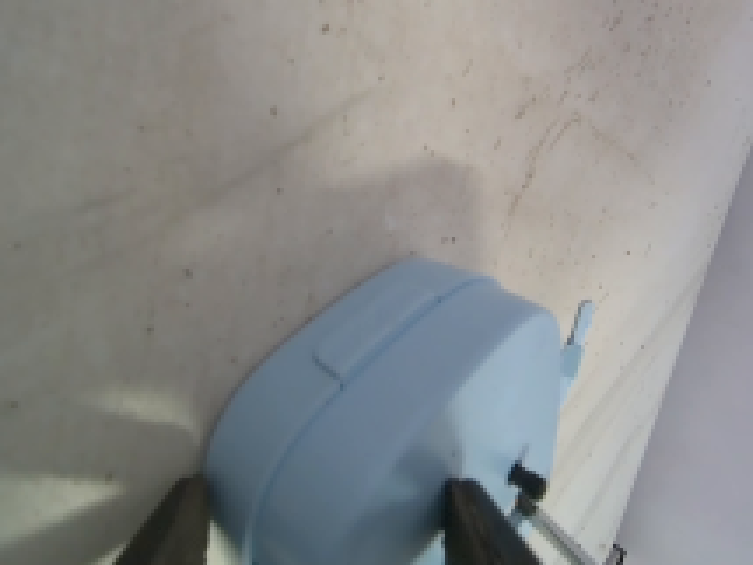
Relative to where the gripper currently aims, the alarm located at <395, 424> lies 0 inches right and 1 inch up.
